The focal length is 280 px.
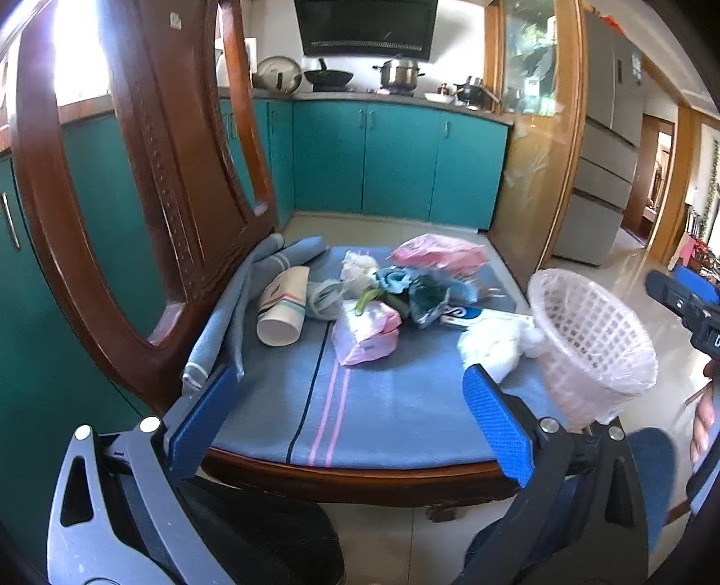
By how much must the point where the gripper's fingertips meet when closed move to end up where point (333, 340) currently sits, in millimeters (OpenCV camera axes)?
(-17, 25, 188)

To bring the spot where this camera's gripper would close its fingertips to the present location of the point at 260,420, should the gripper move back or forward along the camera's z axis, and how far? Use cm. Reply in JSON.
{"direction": "forward", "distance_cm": 10.5}

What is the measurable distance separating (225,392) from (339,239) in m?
1.429

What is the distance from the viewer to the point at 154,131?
0.178 metres

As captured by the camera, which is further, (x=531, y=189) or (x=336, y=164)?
(x=336, y=164)

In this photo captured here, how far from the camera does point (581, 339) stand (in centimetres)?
41.0

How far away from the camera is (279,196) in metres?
1.398

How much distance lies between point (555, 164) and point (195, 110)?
130.0 centimetres

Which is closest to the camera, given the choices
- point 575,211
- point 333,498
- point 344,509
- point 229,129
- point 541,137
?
point 333,498

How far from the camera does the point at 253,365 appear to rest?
0.296 metres

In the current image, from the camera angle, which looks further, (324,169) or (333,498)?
(324,169)

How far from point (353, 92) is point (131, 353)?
5.159 ft

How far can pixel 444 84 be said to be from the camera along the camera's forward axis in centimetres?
146.6

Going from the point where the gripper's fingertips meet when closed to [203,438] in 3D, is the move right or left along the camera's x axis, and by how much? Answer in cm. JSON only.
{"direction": "left", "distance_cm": 4.9}

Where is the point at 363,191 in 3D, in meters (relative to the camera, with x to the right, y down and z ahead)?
(0.092, -0.594, 1.598)

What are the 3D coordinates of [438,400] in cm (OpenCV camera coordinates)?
(9.3, 11.5, 25.9)

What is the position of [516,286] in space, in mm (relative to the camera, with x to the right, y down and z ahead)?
(851, -14, 1212)

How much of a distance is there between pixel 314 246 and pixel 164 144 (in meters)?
0.307

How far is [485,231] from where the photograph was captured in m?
1.677

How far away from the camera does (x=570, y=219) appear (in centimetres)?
129.7

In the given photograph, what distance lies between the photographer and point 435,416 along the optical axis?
243mm

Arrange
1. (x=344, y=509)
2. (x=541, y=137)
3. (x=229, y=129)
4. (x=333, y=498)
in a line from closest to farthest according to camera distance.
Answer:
(x=333, y=498) → (x=344, y=509) → (x=229, y=129) → (x=541, y=137)

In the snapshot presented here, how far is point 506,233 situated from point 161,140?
1.645 metres

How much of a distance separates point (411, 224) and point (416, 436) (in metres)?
1.599

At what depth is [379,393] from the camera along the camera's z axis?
27.0 centimetres

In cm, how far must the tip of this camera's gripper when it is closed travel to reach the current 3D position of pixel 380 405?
15.4

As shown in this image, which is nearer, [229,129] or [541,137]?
[229,129]
